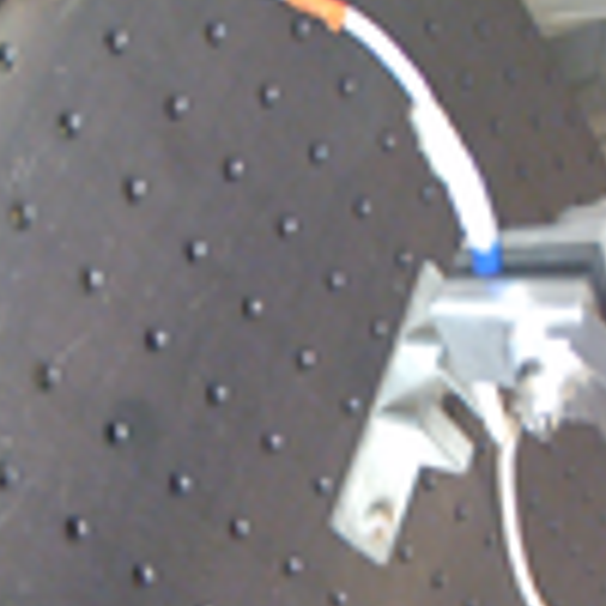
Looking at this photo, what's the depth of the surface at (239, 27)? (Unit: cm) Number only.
20.8

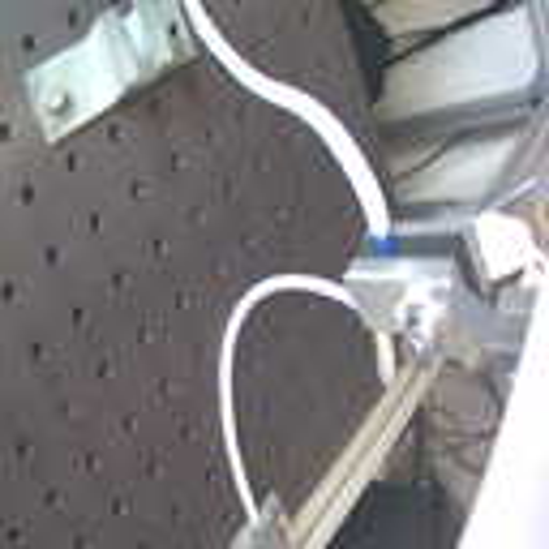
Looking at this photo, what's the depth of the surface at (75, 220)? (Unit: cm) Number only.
20.3

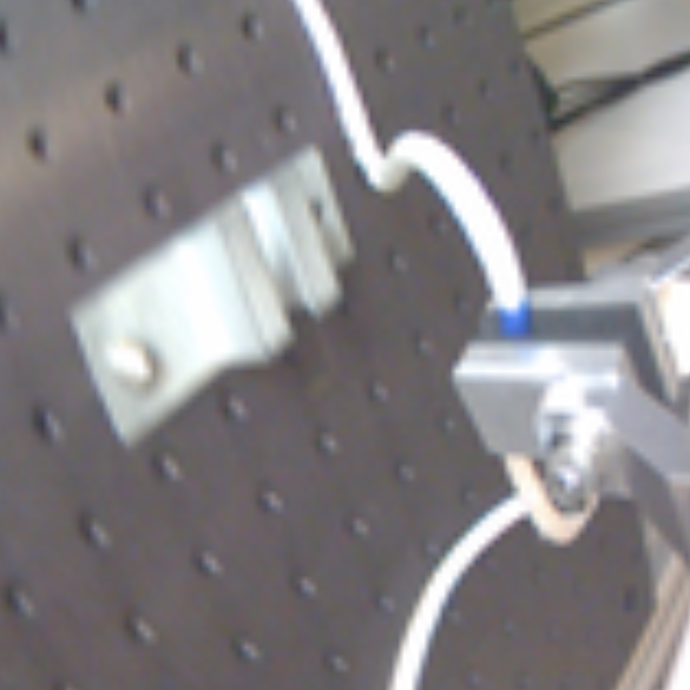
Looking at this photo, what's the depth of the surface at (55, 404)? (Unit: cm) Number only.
17.0

